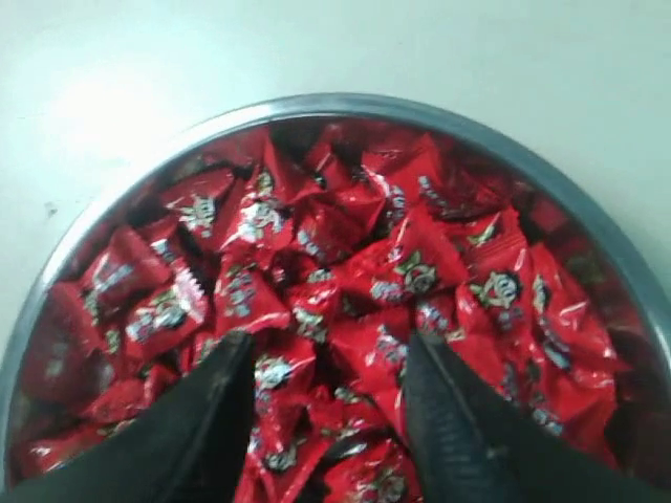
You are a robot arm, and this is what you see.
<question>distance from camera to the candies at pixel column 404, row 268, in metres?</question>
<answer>0.169 m</answer>
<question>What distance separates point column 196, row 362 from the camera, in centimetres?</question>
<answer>18.5 cm</answer>
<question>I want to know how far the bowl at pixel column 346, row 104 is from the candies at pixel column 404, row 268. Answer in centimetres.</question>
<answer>5.9 cm</answer>
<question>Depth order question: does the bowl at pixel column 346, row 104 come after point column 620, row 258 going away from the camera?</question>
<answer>yes</answer>
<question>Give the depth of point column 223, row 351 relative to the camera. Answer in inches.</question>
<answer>4.0 in</answer>
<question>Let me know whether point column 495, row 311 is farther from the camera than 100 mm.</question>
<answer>yes</answer>
